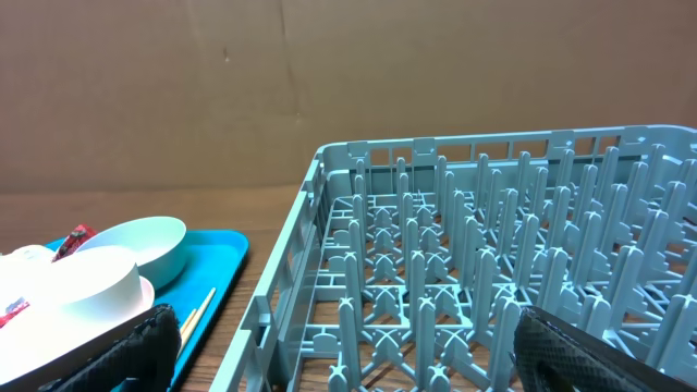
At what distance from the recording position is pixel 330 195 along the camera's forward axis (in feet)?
1.704

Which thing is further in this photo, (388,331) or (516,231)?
(516,231)

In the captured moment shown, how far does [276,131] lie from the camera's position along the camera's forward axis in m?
0.605

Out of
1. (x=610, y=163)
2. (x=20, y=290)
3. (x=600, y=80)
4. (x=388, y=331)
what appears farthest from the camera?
(x=600, y=80)

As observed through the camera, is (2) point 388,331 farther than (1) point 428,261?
No

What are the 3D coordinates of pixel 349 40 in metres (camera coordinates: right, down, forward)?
(0.006, -0.230, 0.527)

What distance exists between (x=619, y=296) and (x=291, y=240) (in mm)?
266

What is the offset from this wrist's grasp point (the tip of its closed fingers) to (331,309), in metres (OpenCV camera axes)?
(-0.013, 0.081, 0.260)

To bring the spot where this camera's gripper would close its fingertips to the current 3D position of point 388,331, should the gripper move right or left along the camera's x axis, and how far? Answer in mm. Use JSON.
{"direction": "right", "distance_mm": 37}

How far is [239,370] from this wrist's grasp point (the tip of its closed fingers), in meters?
0.121

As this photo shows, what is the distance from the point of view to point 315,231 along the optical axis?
391 millimetres

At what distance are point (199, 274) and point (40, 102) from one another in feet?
1.665

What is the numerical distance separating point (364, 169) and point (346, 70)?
0.166 meters

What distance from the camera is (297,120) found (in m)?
0.592

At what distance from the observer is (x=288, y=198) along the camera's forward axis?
1.957ft

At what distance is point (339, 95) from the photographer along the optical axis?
0.565m

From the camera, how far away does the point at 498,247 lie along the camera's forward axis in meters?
0.391

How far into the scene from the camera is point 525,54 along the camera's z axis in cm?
50.9

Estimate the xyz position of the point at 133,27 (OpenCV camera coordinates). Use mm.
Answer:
(-335, -264, 554)

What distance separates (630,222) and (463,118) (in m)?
0.260

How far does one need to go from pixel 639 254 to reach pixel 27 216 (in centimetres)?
86.6

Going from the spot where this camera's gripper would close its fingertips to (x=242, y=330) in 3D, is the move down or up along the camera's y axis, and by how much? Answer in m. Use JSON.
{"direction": "down", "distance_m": 0.045}

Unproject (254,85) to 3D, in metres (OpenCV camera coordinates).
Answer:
(-0.147, -0.177, 0.573)

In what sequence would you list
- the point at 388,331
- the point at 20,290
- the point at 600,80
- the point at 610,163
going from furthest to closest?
the point at 600,80 → the point at 610,163 → the point at 20,290 → the point at 388,331

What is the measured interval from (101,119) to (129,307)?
19.26 inches

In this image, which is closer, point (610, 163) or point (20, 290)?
point (20, 290)

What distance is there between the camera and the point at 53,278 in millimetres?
284
